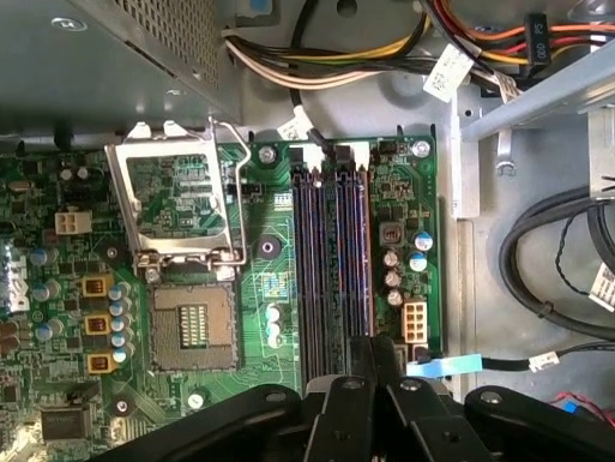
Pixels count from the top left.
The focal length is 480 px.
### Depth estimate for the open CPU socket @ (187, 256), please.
The distance between the lens and the open CPU socket @ (187, 256) is 0.221 m.

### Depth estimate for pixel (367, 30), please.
The distance between the lens and pixel (367, 30) is 0.224 m.

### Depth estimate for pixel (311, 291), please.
The distance between the lens and pixel (311, 291) is 0.220 m.

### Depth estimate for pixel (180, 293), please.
The distance between the lens and pixel (180, 293) is 0.227 m.

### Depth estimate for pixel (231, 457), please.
The distance between the lens and pixel (231, 457) is 0.099 m.

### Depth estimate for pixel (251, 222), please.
The distance between the lens and pixel (251, 222) is 0.225 m.

